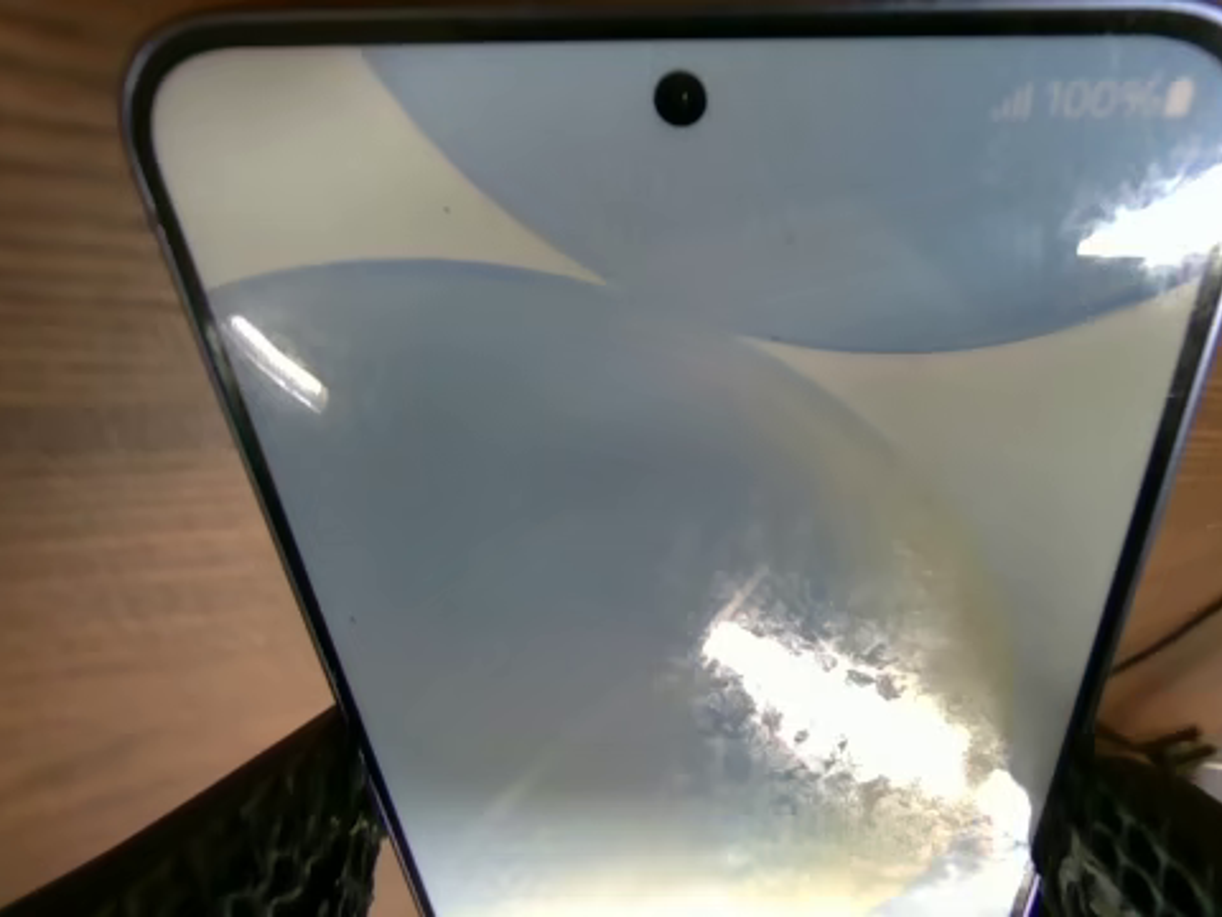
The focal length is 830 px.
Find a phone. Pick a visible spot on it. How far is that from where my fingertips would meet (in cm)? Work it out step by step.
Where the fingertips would meet: pixel (721, 752), depth ≈ 9.5 cm
Phone: pixel (709, 306), depth ≈ 5.9 cm
Forward = object depth - fingertip depth = 5.9 - 9.5 = -3.6 cm
Right of the fingertips ≈ -0.1 cm
Down from the fingertips ≈ -4.5 cm
Distance = √(forward² + right² + down²) = √((-3.6)² + (-0.1)² + (-4.5)²) = 5.8 cm
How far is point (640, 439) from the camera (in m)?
0.07
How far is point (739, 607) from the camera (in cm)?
7.3
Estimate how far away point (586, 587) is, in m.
0.07
